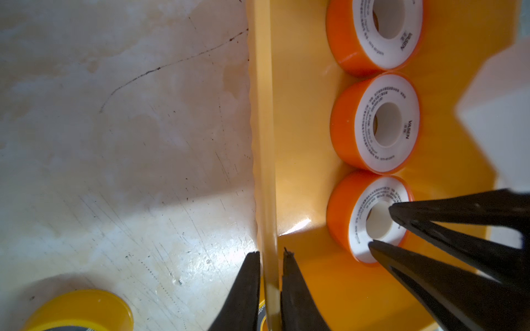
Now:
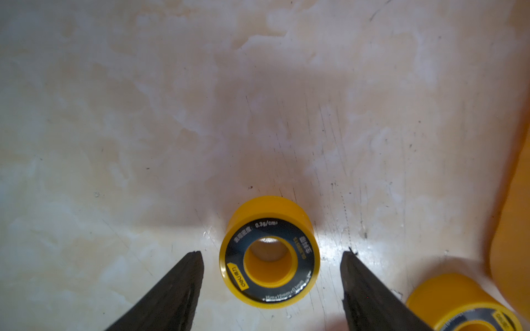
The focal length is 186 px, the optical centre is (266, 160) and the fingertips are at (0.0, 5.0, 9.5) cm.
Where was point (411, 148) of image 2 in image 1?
[188, 200]
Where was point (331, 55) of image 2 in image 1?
[73, 151]
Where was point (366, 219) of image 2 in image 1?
[174, 270]
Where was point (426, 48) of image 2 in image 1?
[166, 122]
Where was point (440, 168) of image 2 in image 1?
[220, 206]
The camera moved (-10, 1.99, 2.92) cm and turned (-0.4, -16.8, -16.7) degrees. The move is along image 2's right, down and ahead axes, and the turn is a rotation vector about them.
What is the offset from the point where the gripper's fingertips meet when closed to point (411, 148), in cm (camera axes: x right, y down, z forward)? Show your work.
Match in image 1: (188, 200)
Lens distortion: small
Without the rotation = (188, 200) rotated by (0.4, 16.8, 16.7) degrees = (239, 181)
Parallax in x = 239 - 411 = -172 px
Pixels from centre = 239 - 266 = -27 px
Depth = (focal length × move right - pixels from centre × move ahead) / parallax = (186 × (-10) - (-27) × 2.92) / (-172) = (-1860 - (-78.84)) / (-172) = -1781.16 / (-172) = 10.4 cm
Right of the camera = (x - centre x) × depth / focal length = (411 - 266) × 10.4 / 186 = 8.1 cm
Down from the camera = (y - centre y) × depth / focal length = (148 - 160) × 10.4 / 186 = -0.7 cm
From the fingertips = (right, down, depth) - fingertips = (8.1, -0.7, 10.4) - (0.0, 5.0, 9.5) = (8.1, -5.7, 0.9) cm
Would the fingertips close on that exact spot? no
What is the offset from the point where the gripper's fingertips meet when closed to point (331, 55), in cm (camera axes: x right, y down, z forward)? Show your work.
Match in image 1: (73, 151)
Lens distortion: small
Without the rotation = (73, 151) rotated by (0.4, 16.8, 16.7) degrees = (169, 114)
Parallax in x = 169 - 331 = -162 px
Pixels from centre = 169 - 266 = -97 px
Depth = (focal length × move right - pixels from centre × move ahead) / parallax = (186 × (-10) - (-97) × 2.92) / (-162) = (-1860 - (-283.24)) / (-162) = -1576.76 / (-162) = 9.7 cm
Right of the camera ≈ 3.4 cm
Down from the camera ≈ -5.2 cm
From the fingertips = (right, down, depth) - fingertips = (3.4, -5.2, 9.7) - (0.0, 5.0, 9.5) = (3.4, -10.2, 0.2) cm
Would the fingertips close on that exact spot? no
